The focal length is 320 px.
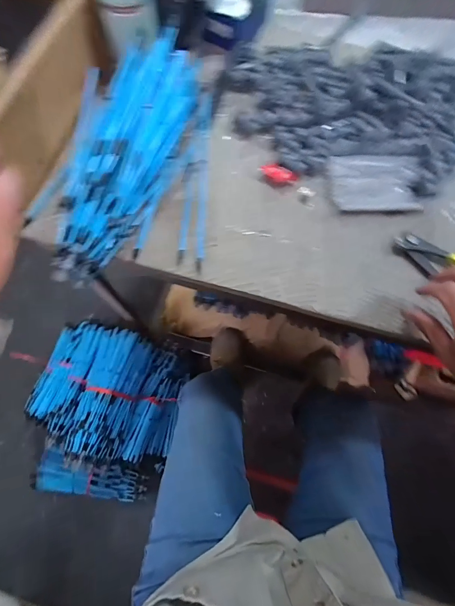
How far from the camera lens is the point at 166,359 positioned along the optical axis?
83.5 cm

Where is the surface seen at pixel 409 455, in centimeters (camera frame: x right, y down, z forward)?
(62.3, 52.3, 108.6)

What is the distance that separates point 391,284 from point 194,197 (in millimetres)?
259

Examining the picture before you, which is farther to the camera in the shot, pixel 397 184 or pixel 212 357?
pixel 212 357

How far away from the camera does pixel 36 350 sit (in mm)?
1027

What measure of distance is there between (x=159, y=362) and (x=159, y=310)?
0.212m

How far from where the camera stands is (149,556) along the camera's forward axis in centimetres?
44.5

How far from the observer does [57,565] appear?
2.978 ft

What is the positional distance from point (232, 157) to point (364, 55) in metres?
0.260

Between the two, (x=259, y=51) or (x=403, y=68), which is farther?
(x=259, y=51)

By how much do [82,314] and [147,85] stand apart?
0.927m

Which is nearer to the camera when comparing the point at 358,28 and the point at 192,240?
the point at 192,240

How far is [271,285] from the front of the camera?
371mm

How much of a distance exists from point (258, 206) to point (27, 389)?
3.204 ft

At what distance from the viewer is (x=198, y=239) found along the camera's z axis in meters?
0.377

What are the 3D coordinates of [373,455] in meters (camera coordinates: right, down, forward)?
(0.242, 0.253, 0.525)

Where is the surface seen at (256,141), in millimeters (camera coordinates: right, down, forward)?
(39, -215, 424)

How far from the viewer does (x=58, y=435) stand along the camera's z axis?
74.0 cm

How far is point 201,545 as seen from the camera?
0.438 metres

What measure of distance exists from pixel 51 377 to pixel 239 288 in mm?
759

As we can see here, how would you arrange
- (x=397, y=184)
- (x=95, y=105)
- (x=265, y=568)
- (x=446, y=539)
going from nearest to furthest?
(x=265, y=568) < (x=95, y=105) < (x=397, y=184) < (x=446, y=539)

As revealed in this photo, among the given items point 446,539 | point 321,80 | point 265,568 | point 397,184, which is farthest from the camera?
point 446,539

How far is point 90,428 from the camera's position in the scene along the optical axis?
669mm
